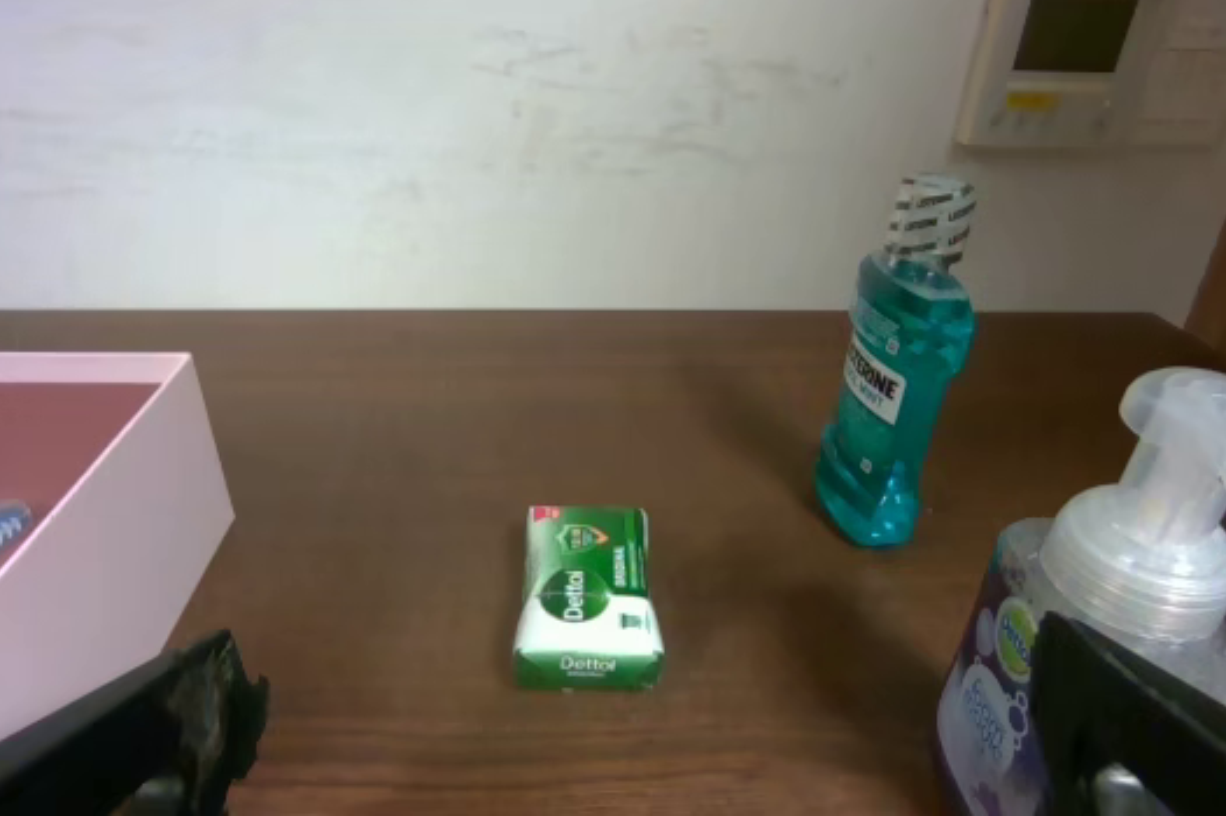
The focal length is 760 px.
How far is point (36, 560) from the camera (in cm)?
21.4
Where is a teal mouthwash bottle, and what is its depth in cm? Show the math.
Position in the image: (912, 311)
Edges: (864, 545), (941, 178)
Size in pixels = √((941 - 864)² + (545 - 178)²) = 375 px
Actual size ≈ 17.6 cm
Distance from the camera = focal length × actual size / size in pixels = 760 × 17.6 / 375 = 35.7 cm
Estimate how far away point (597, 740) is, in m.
0.278
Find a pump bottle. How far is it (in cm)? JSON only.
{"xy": [1131, 567], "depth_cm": 19.2}
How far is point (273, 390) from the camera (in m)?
0.496
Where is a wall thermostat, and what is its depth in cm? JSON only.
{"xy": [1068, 38], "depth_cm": 55.1}
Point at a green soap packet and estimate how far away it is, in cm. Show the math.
Position in the image: (586, 644)
Edges: (525, 598), (649, 598)
Size in pixels = 649 - 525 = 124 px
Actual size ≈ 4.9 cm
Distance from the camera = focal length × actual size / size in pixels = 760 × 4.9 / 124 = 30.0 cm
